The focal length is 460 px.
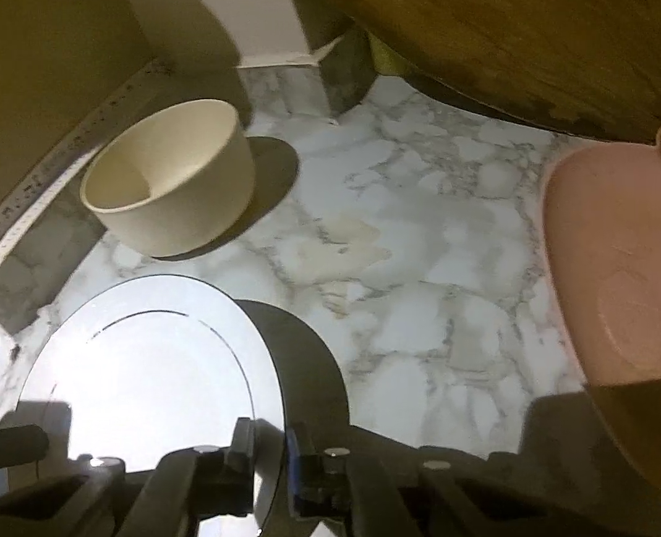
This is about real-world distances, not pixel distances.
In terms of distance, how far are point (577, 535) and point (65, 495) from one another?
0.09m

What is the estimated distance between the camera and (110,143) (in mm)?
320

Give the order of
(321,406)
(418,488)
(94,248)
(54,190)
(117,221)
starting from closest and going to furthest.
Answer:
1. (418,488)
2. (321,406)
3. (117,221)
4. (54,190)
5. (94,248)

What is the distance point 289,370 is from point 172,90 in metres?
0.28

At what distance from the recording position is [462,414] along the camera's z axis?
0.613 ft

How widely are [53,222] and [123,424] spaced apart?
0.19 metres

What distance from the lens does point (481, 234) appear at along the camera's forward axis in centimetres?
24.8

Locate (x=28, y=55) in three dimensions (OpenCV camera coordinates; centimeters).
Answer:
(-20.5, -16.0, 25.0)

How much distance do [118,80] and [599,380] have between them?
38.5cm

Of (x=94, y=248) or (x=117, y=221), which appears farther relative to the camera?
(x=94, y=248)

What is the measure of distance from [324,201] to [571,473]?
210 mm

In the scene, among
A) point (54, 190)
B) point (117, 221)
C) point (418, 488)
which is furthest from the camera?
point (54, 190)

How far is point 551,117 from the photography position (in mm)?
282

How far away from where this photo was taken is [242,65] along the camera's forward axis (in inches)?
13.23

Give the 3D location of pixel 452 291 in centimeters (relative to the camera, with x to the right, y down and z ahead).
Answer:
(6.2, 1.1, 22.8)

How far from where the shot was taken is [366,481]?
81 millimetres

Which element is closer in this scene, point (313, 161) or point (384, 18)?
point (384, 18)

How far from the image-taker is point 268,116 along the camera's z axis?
14.34 inches

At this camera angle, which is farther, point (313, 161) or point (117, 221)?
point (313, 161)

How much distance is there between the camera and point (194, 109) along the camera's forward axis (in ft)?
1.00

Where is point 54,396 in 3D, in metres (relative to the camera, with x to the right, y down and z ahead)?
(-0.129, 0.058, 0.181)

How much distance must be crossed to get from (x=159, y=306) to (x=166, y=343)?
17mm

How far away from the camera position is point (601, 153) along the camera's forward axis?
0.23 metres
